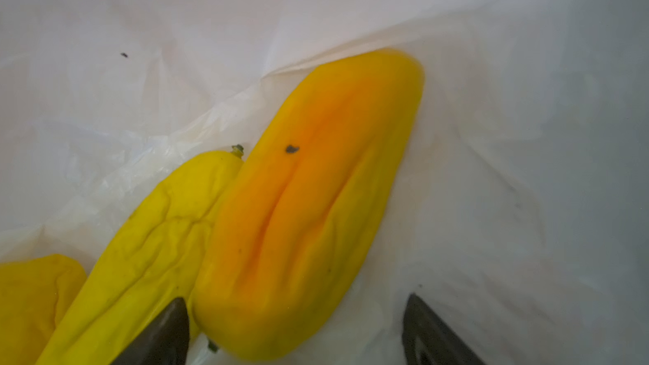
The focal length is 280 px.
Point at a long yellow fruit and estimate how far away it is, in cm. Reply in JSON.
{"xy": [304, 202], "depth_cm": 10.0}
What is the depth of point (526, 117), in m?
0.114
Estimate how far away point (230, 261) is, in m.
0.095
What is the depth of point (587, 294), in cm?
8.3
